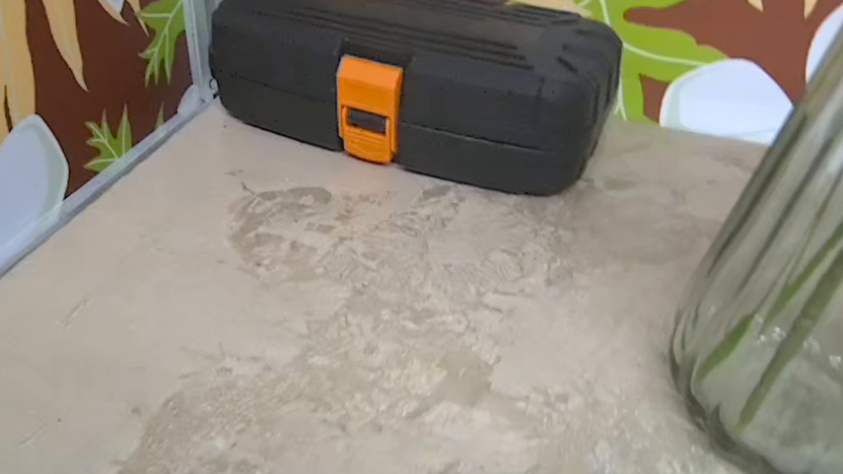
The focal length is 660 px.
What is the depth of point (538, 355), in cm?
28.2
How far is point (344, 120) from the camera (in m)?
0.39
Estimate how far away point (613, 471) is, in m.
0.24
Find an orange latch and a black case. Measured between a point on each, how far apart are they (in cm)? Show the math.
Orange latch: pixel (367, 79), depth ≈ 36.7 cm
Black case: pixel (512, 71), depth ≈ 35.3 cm
Difference in the image plane ≈ 7.8 cm
Depth difference = 36.7 - 35.3 = 1.4 cm
Straight-line distance = √(difference in the image plane² + depth difference²) = √(7.8² + 1.4²) = 7.9 cm
